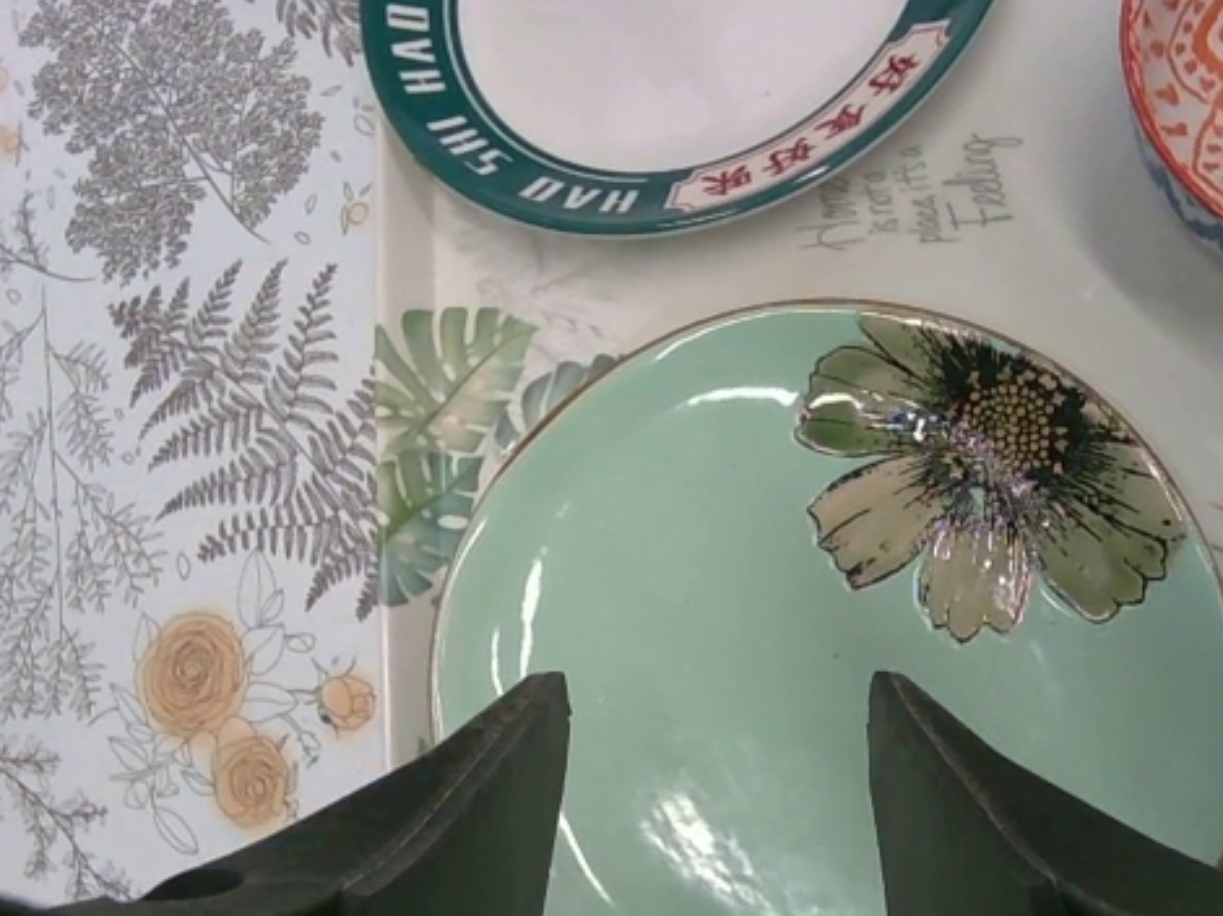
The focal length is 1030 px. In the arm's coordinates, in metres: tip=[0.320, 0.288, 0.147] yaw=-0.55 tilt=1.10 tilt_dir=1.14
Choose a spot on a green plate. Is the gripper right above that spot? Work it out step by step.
Green plate: at (794, 503)
Spot straight below the gripper: (824, 736)
Offset right in the image ≈ -0.005 m
Offset up in the image ≈ 0.060 m
Image right, in the arm's axes = (cos(yaw), sin(yaw)) = (cos(-0.55), sin(-0.55)) = (0.853, -0.523)
Image up, in the arm's axes = (-sin(yaw), cos(yaw)) = (0.523, 0.853)
Move = offset right · image right + offset up · image up = -0.005 · (0.853, -0.523) + 0.060 · (0.523, 0.853) = (0.027, 0.054) m
Target = tip + move = (0.320, 0.288) + (0.027, 0.054) = (0.347, 0.342) m
Distance to move = √(0.027² + 0.054²) = 0.060 m
Lined up (within 0.02 m)? 0.060 ≥ 0.02, so no
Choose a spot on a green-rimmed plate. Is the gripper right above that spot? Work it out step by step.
Green-rimmed plate: at (623, 81)
Spot straight below the gripper: (824, 736)
Offset right in the image ≈ -0.056 m
Offset up in the image ≈ 0.194 m
Image right, in the arm's axes = (cos(yaw), sin(yaw)) = (cos(-0.55), sin(-0.55)) = (0.853, -0.523)
Image up, in the arm's axes = (-sin(yaw), cos(yaw)) = (0.523, 0.853)
Move = offset right · image right + offset up · image up = -0.056 · (0.853, -0.523) + 0.194 · (0.523, 0.853) = (0.054, 0.195) m
Target = tip + move = (0.320, 0.288) + (0.054, 0.195) = (0.374, 0.483) m
Distance to move = √(0.054² + 0.195²) = 0.202 m
Lined up (within 0.02 m)? 0.202 ≥ 0.02, so no
